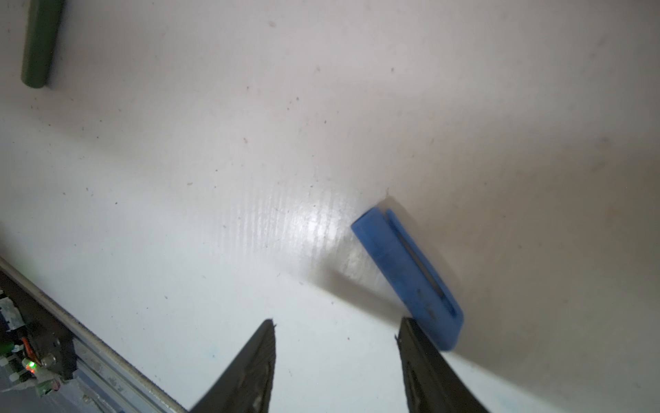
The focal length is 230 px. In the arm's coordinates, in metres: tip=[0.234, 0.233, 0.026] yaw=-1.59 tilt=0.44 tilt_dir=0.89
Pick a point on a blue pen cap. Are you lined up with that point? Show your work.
Blue pen cap: at (403, 264)
Going straight down, the gripper lands at: (349, 302)
Gap right in the image: about 0.023 m
Gap up in the image: about 0.026 m
Image right, in the arm's axes = (cos(yaw), sin(yaw)) = (cos(-1.59), sin(-1.59)) = (-0.019, -1.000)
Image up, in the arm's axes = (-sin(yaw), cos(yaw)) = (1.000, -0.019)
Move = gap right * image right + gap up * image up = 0.023 * (-0.019, -1.000) + 0.026 * (1.000, -0.019) = (0.026, -0.023) m
Goal = tip + move = (0.234, 0.233) + (0.026, -0.023) = (0.260, 0.210) m
Length of the move = sqrt(0.026^2 + (-0.023)^2) = 0.035 m
Lined up (within 0.02 m)? 0.035 >= 0.02, so no
